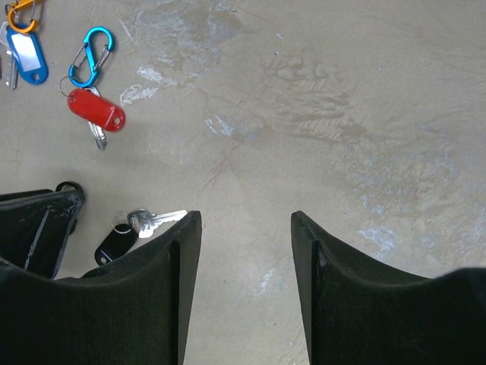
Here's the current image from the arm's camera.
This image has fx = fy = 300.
Which way, and how far, should the hand shift sideways to be centered on the small silver key at x=142, y=220 in cm? A rough figure will do.
9 centimetres left

How much further along its pointing direction must the tool tip go to reach the level of the red-tagged key at x=93, y=108 in cm? A rough figure will do.
12 centimetres

You're trying to reach the blue clip at x=95, y=65. Move left or right?
left

